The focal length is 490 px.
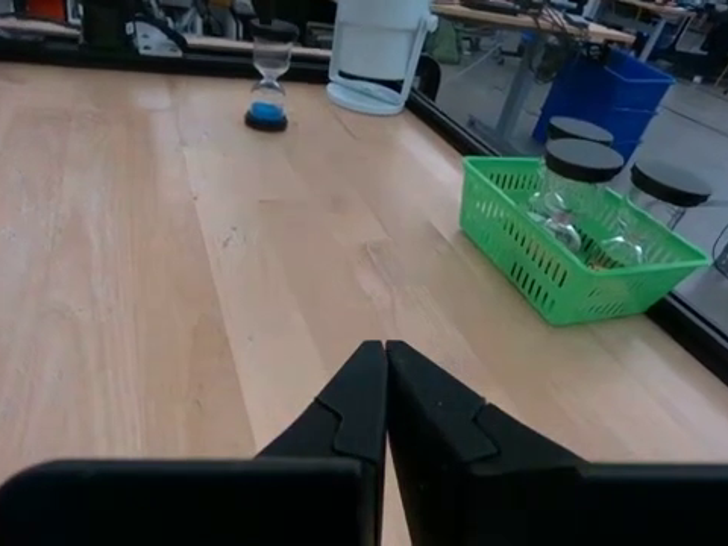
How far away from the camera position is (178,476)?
0.034 meters

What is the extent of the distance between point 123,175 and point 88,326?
0.567 feet

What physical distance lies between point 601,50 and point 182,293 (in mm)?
2991

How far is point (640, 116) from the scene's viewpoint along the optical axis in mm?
2742

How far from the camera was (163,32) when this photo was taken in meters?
0.584

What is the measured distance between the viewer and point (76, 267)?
28.6cm

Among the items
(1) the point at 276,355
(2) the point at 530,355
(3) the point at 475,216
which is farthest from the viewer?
(3) the point at 475,216

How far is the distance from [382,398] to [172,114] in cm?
49.8

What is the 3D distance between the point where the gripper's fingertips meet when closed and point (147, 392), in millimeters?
166

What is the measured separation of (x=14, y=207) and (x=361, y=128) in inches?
14.21

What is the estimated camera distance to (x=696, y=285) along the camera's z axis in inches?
80.72

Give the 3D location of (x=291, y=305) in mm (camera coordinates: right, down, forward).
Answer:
(-45, 20, 301)

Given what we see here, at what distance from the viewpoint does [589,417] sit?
277 mm

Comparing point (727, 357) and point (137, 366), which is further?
point (727, 357)

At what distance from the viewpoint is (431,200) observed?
451mm

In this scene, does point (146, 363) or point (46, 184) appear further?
point (46, 184)

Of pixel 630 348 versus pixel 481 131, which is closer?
pixel 630 348

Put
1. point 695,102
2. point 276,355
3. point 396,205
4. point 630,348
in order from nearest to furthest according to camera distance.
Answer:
point 276,355 < point 630,348 < point 396,205 < point 695,102

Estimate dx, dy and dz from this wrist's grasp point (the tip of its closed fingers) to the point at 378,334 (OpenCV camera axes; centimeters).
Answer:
(0.4, 1.8, 18.7)

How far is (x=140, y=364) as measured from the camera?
0.791 ft

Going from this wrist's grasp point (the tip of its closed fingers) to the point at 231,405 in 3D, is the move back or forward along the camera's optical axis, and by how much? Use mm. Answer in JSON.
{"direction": "forward", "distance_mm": 124}

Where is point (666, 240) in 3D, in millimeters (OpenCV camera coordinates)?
(201, -22, 338)

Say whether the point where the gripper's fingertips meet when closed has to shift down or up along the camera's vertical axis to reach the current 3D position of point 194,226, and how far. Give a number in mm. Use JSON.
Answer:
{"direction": "up", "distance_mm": 52}

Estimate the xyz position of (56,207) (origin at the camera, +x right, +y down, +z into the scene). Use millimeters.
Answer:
(-214, -46, 330)

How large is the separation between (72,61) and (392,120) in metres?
0.376

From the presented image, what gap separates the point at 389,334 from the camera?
298mm

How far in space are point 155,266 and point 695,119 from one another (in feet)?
16.531
